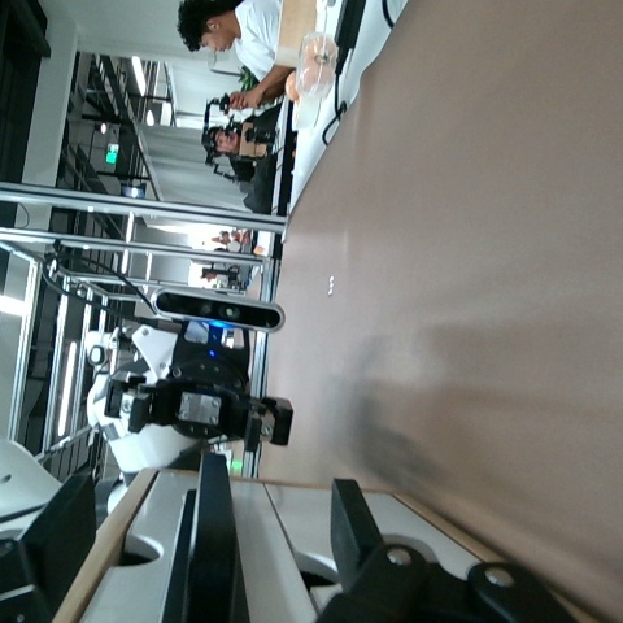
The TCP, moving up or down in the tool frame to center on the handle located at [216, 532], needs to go 0.003 meters down.
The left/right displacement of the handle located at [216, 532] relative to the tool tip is 0.001 meters to the right.
